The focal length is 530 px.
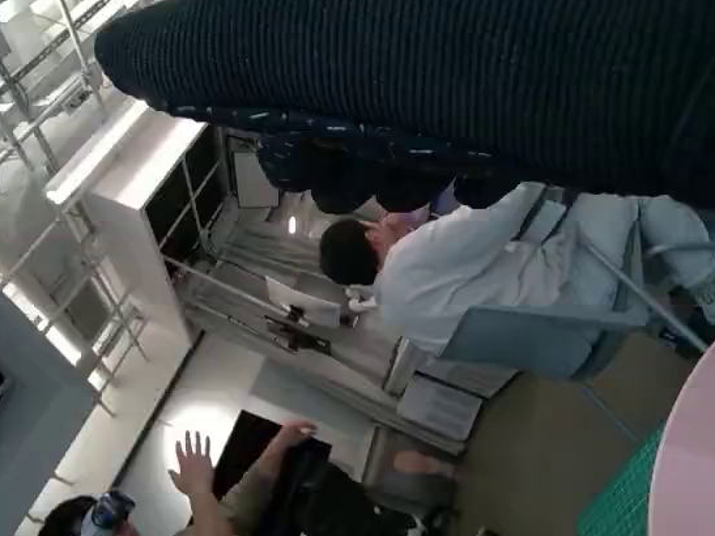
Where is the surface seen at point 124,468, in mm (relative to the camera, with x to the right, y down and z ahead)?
(-1876, 1616, 4184)

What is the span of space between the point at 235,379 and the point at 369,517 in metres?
2.24

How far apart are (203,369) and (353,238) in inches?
138.93

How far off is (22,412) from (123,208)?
138.1cm

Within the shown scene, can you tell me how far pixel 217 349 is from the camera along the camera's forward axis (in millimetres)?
4713

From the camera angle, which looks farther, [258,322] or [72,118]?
[258,322]

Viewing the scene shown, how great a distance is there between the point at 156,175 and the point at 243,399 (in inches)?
86.11

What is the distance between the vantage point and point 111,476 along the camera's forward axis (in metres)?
4.10

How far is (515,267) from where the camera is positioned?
139.9 centimetres

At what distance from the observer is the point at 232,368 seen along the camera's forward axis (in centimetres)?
464.6

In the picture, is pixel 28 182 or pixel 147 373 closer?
pixel 28 182

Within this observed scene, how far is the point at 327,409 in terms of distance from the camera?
4.54 meters

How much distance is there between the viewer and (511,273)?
1395mm

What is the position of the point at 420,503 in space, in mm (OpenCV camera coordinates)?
(465, 1755, 3942)

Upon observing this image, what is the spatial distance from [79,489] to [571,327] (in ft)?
13.61

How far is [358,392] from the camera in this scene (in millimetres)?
4354

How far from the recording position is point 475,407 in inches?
157.25

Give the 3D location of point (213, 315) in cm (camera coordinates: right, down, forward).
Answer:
(-128.5, 42.5, 466.6)

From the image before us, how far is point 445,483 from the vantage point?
3971 mm

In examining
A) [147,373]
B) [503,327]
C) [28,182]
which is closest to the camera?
[503,327]

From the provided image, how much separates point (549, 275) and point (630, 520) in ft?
3.07

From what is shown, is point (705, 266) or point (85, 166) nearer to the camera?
point (705, 266)

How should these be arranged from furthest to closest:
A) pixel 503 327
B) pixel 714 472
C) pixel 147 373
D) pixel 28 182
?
pixel 147 373
pixel 28 182
pixel 503 327
pixel 714 472
